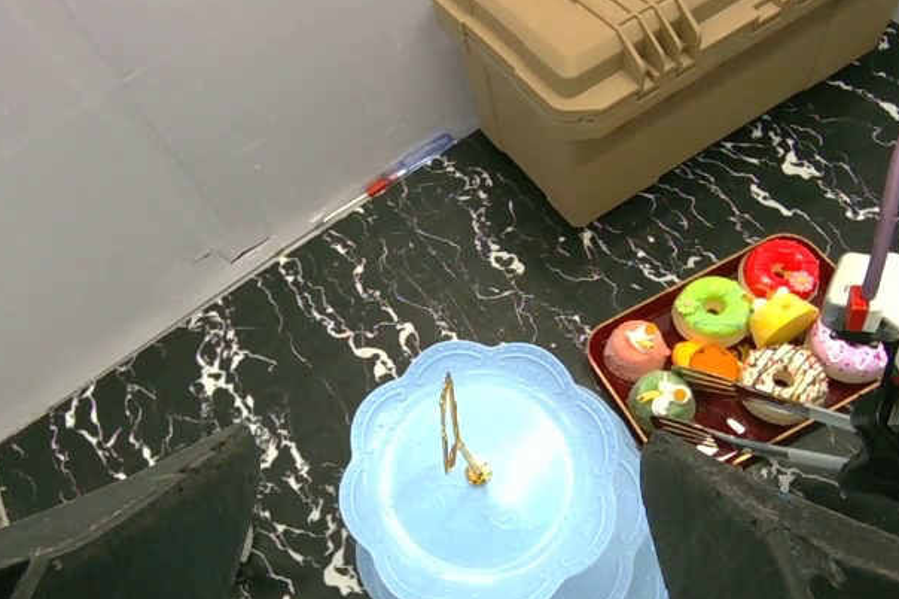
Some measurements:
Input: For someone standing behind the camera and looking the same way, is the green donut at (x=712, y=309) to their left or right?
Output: right
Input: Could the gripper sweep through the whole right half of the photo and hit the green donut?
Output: yes
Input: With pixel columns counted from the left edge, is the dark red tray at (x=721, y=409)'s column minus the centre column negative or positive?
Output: positive
